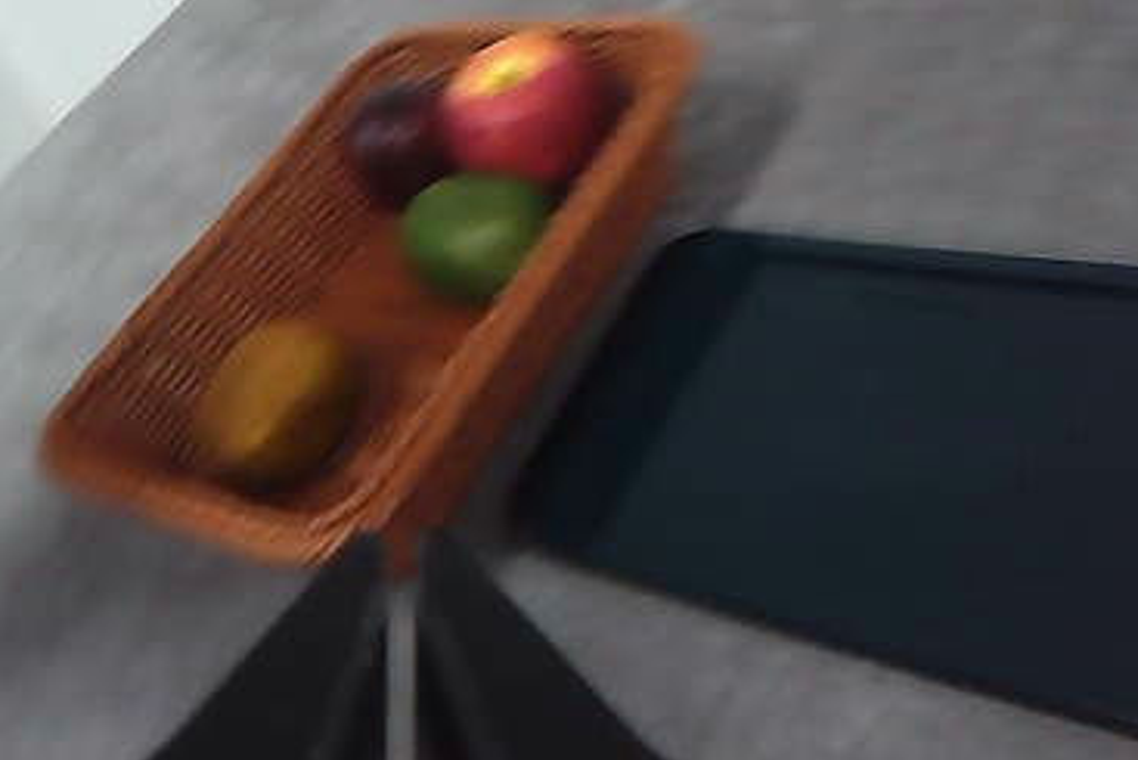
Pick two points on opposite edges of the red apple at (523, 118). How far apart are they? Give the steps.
True size ≈ 6.5 cm
Endpoints: (511, 176), (542, 33)
Size in the image = √((542 - 511)² + (176 - 33)²) = 146 px
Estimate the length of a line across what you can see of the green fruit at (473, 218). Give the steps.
True size ≈ 5.4 cm
Endpoints: (438, 291), (496, 174)
Size in the image = √((496 - 438)² + (291 - 174)²) = 131 px
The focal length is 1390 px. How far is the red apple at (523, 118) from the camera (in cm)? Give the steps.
Depth = focal length × true size / size in the image = 1390 × 6.5 / 146 = 61.9 cm
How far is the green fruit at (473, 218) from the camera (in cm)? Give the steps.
Depth = focal length × true size / size in the image = 1390 × 5.4 / 131 = 57.3 cm
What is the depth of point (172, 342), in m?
0.610
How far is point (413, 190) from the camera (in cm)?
62.4
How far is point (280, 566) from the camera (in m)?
0.544
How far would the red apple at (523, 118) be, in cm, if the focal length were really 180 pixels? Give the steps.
Depth = focal length × true size / size in the image = 180 × 6.5 / 146 = 8.0 cm
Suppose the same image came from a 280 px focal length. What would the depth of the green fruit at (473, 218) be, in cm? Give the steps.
Depth = focal length × true size / size in the image = 280 × 5.4 / 131 = 11.5 cm
